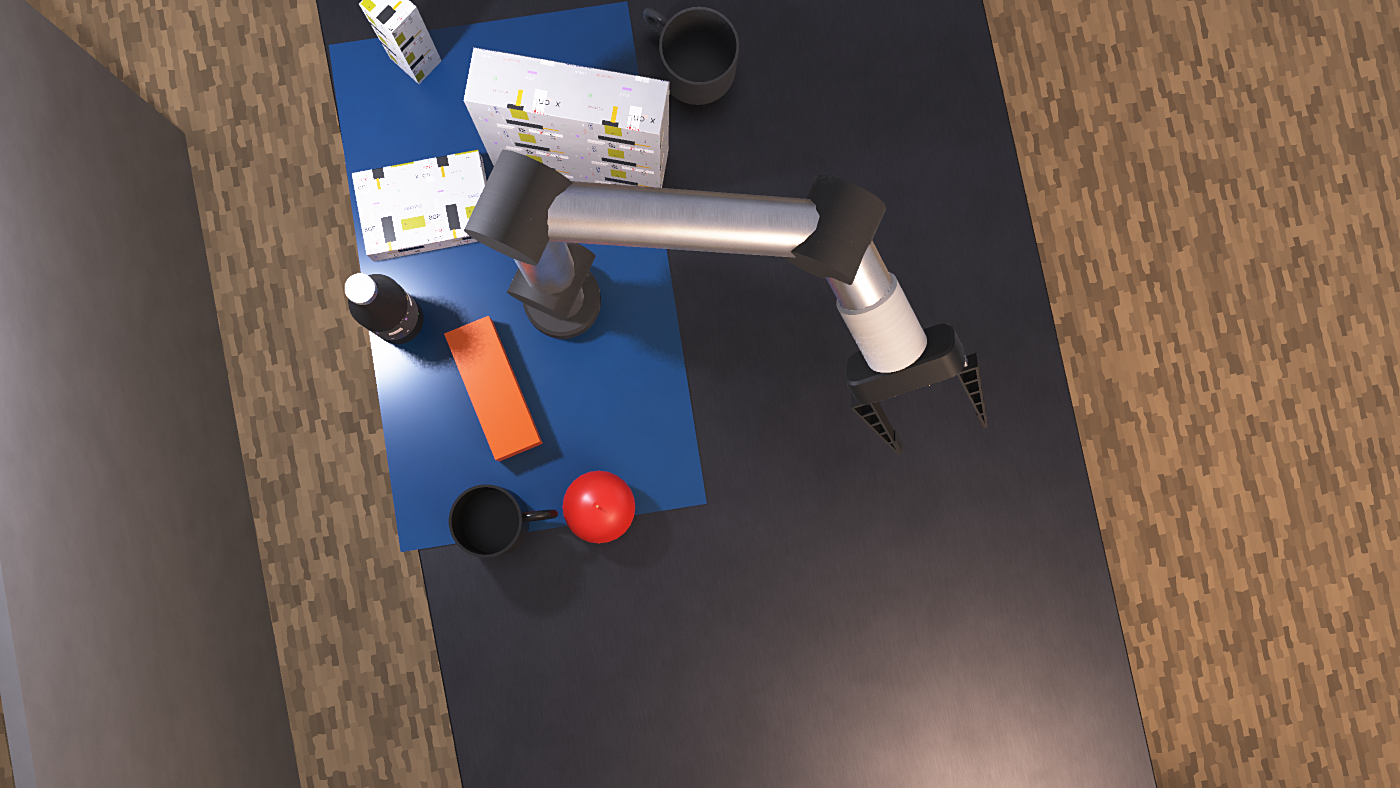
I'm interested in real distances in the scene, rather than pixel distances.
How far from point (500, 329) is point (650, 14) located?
0.400m

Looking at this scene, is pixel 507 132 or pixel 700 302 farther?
pixel 700 302

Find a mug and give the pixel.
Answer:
(491,520)

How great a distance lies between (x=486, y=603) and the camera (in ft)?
5.936

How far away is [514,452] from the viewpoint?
1787 millimetres

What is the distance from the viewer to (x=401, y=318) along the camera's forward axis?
1.709 meters

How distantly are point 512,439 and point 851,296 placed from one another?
53.8cm

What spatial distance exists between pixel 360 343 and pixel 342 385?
0.240 feet

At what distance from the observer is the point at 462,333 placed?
1.791 metres

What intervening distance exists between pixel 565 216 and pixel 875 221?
26.9cm

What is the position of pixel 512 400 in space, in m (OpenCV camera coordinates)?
(-0.212, 0.007, 1.786)

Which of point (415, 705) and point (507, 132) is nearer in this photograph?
point (507, 132)

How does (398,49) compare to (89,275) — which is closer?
(398,49)

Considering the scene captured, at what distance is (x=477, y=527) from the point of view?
1810mm

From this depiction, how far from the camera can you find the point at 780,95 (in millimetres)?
1870

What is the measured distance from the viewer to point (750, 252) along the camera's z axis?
1356 mm

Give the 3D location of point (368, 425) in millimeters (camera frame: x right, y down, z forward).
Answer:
(-531, 50, 2529)

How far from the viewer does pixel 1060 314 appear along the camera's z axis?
2.572 m
